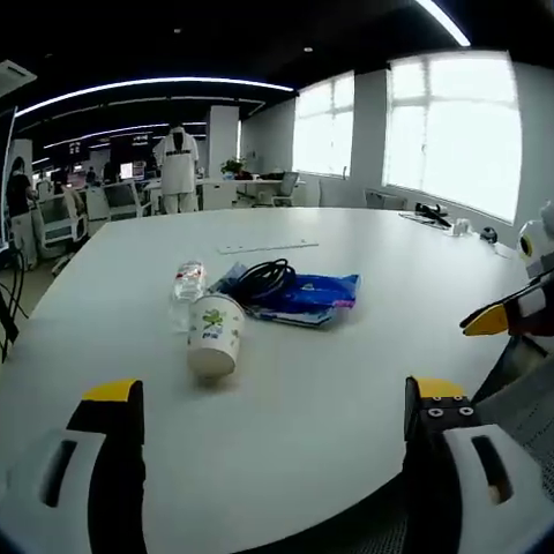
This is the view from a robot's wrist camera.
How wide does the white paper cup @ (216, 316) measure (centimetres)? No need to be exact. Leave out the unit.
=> 5
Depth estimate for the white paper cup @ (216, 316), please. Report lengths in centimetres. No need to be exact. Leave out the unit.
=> 26
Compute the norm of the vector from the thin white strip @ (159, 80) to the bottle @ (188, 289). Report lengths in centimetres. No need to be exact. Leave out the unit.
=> 454
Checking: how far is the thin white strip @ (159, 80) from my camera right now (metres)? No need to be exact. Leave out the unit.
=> 2.81
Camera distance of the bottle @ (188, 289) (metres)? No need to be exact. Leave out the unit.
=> 0.33
